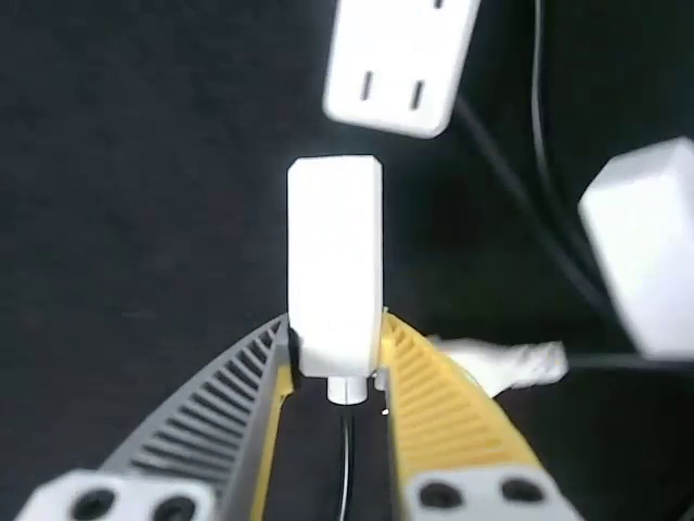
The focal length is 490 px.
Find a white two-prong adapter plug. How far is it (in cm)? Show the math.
Location: (333, 261)
Endpoints: (287, 280), (382, 280)
Size in pixels = 382 - 287 = 95 px
Real size ≈ 2.3 cm
Distance from the camera = focal length · real size / size in pixels = 490 · 2.3 / 95 = 11.9 cm
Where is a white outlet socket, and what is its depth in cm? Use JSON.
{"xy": [401, 60], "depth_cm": 11.3}
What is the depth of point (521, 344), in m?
0.15
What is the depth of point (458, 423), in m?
0.09
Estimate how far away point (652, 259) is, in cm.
11.7
